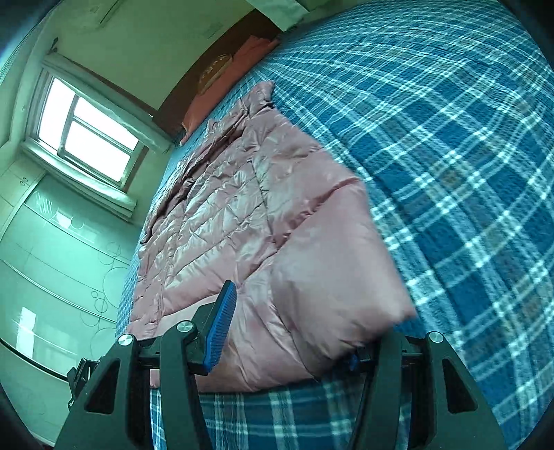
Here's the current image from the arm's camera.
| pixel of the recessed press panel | Not visible. |
